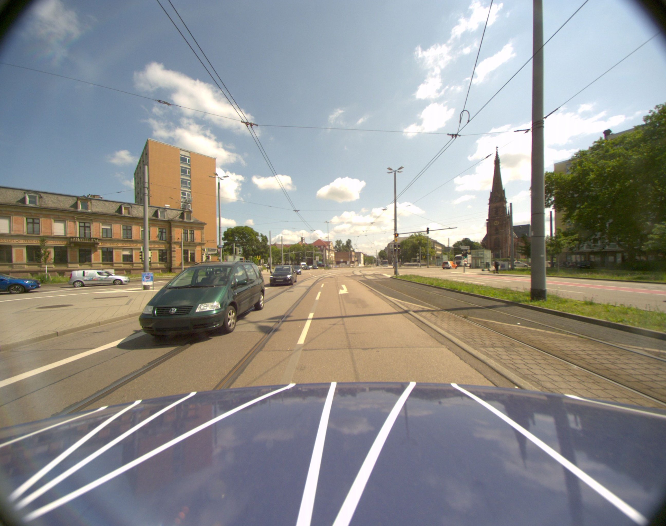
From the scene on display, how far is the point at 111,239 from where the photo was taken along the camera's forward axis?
40.9 meters

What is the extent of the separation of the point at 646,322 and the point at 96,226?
5909 cm

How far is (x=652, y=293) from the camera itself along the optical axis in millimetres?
12104

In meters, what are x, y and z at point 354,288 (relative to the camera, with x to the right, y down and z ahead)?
(1.44, 1.59, 16.60)

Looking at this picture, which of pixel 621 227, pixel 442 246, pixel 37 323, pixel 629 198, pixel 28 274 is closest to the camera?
pixel 37 323

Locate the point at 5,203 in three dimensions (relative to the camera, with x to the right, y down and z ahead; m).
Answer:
(-46.68, -8.75, 33.17)

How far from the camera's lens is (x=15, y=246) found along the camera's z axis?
33.8 m

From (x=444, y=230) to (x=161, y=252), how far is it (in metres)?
51.0

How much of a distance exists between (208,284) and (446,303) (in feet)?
29.0

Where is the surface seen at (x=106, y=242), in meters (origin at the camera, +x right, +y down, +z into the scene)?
(-39.44, -4.08, 40.42)

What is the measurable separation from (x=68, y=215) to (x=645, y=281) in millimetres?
68804

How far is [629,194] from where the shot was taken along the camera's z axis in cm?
2623

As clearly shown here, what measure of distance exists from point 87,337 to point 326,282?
56.3 ft

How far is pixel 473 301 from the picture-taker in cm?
986

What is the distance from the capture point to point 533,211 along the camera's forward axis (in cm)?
800

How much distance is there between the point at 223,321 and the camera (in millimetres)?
5153

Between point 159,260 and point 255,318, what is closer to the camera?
point 255,318

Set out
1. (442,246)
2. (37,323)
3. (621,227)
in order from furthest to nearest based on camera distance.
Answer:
(442,246) > (621,227) > (37,323)

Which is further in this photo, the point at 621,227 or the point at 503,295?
the point at 621,227

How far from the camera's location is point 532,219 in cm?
803

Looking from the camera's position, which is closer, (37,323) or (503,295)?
(37,323)

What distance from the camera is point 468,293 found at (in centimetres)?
1129

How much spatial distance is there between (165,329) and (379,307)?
6.79 metres
